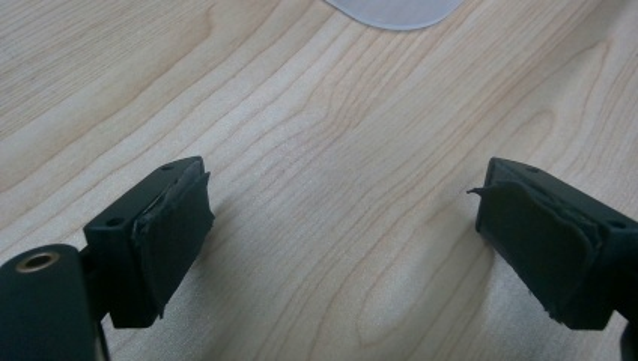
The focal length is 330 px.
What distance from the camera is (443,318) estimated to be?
0.293 feet

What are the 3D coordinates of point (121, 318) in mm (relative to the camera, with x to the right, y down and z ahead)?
(-39, 27, 64)

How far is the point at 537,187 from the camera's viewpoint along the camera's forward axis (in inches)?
2.85

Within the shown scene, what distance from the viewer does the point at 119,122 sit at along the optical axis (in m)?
0.116

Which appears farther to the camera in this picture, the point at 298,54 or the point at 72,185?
the point at 298,54

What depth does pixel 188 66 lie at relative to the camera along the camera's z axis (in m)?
0.126

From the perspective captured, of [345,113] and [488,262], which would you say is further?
[345,113]

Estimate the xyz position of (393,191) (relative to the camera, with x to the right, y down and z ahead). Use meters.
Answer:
(0.024, 0.004, 0.105)

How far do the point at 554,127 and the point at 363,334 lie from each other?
0.098 meters

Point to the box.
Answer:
[394,12]

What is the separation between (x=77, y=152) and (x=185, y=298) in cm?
6.5

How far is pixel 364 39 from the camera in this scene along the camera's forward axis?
132 millimetres

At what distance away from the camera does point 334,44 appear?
0.429ft

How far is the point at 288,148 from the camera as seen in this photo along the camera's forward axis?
11.1 cm

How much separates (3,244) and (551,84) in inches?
7.60

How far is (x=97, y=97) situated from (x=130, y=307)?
9.2 centimetres

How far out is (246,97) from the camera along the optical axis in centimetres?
12.0
